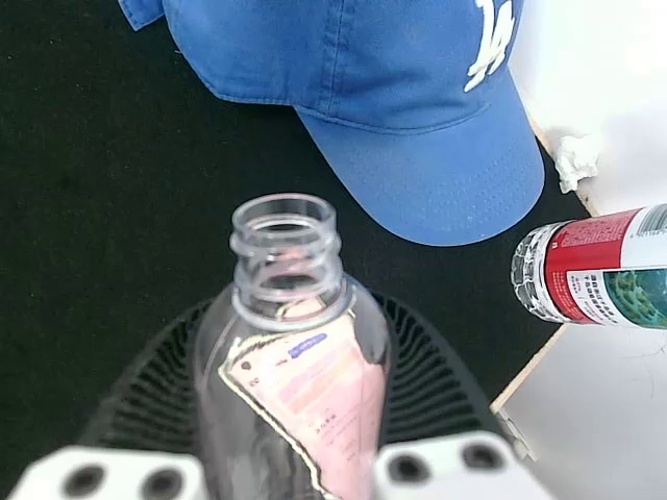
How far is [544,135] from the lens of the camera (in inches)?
12.18

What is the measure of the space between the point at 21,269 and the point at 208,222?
8.7cm

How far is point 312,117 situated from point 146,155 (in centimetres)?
8.5

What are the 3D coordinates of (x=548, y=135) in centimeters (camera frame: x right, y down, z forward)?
(14.4, -7.0, 31.0)

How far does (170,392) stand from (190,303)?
0.15 m

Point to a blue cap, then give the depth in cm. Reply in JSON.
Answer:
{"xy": [366, 103], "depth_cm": 22.2}

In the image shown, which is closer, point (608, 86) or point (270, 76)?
point (270, 76)

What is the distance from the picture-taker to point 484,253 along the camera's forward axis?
0.29 metres

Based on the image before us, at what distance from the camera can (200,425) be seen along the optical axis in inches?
3.67

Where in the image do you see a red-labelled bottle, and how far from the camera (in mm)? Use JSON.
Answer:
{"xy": [594, 267], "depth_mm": 230}

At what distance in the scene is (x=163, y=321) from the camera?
0.23m

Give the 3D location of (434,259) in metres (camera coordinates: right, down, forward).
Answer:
(0.063, 0.010, 0.278)

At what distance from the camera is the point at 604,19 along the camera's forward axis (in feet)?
0.94

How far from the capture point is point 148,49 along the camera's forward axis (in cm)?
24.1

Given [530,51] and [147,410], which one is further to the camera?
[530,51]

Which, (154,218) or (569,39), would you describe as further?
(569,39)

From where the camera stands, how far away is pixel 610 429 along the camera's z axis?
0.38 m

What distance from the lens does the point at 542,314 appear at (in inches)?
11.19

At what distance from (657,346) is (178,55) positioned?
1.201 ft
